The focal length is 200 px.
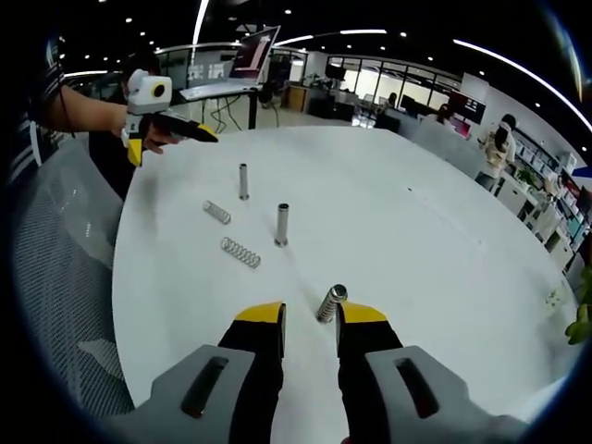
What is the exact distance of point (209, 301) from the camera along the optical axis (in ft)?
0.555

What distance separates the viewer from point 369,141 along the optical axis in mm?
710

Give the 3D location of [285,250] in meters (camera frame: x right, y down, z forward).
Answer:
(-0.023, 0.037, 0.237)

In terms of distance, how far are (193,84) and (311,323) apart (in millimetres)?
5813

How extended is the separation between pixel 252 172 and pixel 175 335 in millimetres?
319

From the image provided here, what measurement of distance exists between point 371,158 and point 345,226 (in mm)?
349

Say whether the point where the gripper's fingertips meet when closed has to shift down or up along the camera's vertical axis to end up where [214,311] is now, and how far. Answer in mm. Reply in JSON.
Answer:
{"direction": "down", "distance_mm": 28}

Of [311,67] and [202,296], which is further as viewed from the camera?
[311,67]

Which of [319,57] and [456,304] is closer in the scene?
[456,304]

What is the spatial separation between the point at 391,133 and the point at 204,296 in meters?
1.157

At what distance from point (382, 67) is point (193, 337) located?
21.566 feet

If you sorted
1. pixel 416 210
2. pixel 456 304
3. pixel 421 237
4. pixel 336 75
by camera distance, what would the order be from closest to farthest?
pixel 456 304 < pixel 421 237 < pixel 416 210 < pixel 336 75

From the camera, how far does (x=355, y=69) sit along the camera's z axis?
4621 millimetres

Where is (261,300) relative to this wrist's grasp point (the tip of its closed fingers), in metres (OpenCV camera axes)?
(-0.047, 0.019, 0.056)

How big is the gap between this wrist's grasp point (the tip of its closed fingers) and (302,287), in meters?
0.076

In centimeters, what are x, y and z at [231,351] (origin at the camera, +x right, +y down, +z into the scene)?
(-2.8, 5.1, 5.9)

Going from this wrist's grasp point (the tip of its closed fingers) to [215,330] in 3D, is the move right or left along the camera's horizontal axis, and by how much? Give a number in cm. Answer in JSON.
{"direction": "left", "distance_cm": 8.6}

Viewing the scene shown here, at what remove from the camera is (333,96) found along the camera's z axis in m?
4.414

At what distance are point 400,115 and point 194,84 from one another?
17.431 feet

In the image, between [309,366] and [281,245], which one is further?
[281,245]

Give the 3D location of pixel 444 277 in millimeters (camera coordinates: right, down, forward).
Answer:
(208, 87, 228)

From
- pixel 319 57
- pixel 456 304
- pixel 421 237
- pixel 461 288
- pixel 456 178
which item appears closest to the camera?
pixel 456 304

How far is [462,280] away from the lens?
22.5cm

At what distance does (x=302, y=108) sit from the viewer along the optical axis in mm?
4565

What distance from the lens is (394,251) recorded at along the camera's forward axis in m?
0.260

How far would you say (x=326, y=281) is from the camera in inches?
8.26

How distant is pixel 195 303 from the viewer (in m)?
0.163
